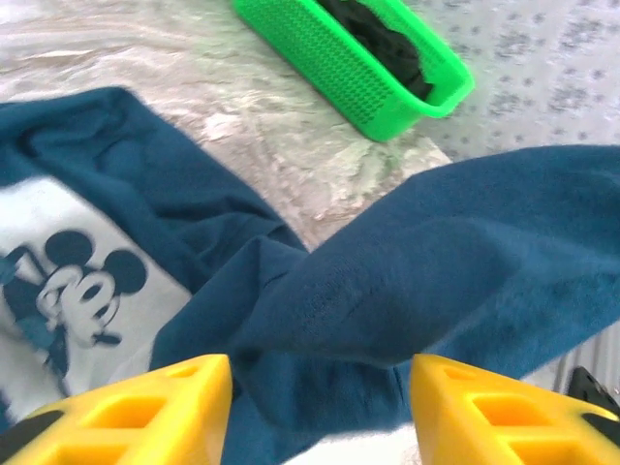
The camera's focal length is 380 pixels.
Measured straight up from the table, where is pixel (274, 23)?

40mm

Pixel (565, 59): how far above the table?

194mm

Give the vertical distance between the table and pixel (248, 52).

0mm

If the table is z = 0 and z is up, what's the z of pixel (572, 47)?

209mm

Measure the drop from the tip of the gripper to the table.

192mm

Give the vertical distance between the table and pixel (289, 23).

56mm

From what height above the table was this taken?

275mm

